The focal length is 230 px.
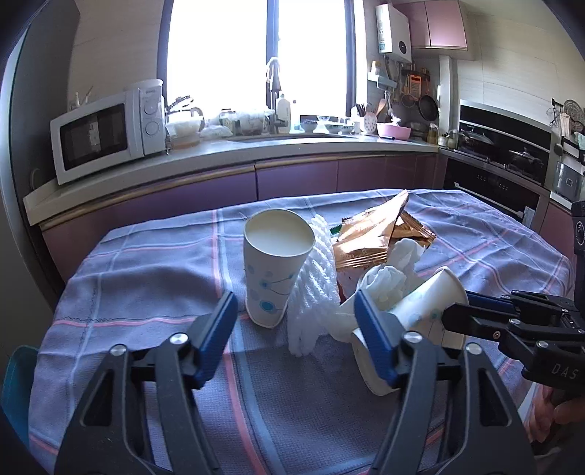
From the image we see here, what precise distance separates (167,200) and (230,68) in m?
0.986

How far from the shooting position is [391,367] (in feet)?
0.205

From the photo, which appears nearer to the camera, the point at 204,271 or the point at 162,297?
the point at 162,297

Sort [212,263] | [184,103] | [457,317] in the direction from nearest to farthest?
[457,317], [212,263], [184,103]

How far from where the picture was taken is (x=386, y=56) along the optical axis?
132.9 cm

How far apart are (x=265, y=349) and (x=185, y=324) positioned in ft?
0.259

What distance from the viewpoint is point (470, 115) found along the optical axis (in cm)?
126.7

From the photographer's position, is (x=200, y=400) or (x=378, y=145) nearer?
(x=200, y=400)

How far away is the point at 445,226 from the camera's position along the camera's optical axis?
34.8cm

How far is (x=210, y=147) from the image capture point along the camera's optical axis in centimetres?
69.1

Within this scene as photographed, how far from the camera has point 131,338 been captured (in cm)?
14.6

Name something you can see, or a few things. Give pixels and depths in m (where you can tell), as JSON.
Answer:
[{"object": "upright cup", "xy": [275, 263], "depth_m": 0.137}, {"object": "wrappers", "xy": [369, 238]}, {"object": "foam netting", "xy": [315, 292], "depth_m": 0.139}, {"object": "tabletop", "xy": [146, 292], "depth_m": 0.202}]

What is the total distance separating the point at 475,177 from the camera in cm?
113.2

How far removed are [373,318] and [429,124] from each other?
7.332 ft

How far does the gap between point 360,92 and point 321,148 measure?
3.866 feet

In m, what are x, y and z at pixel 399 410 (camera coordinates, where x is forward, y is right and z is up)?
(0.041, 0.027, -0.045)

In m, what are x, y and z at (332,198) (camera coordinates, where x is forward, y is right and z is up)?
(0.436, 0.074, 0.073)

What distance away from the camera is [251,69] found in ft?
3.511
